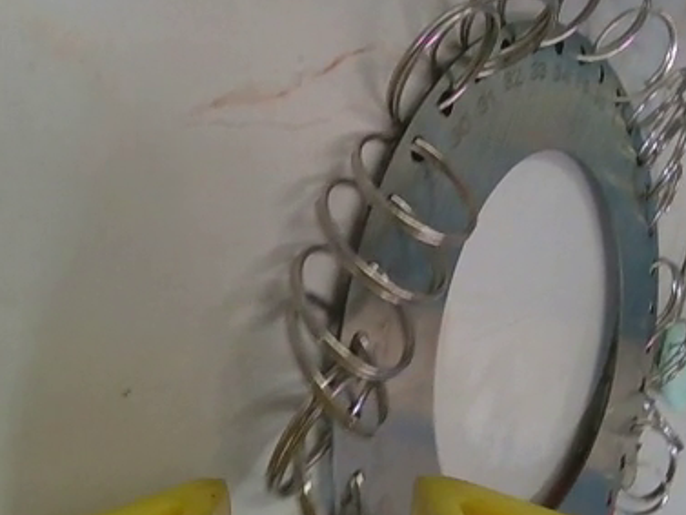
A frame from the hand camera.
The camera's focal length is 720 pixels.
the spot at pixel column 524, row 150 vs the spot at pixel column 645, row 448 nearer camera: the spot at pixel column 524, row 150
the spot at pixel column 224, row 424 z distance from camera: 10 cm
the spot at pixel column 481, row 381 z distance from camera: 15 cm
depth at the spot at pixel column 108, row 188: 8 cm
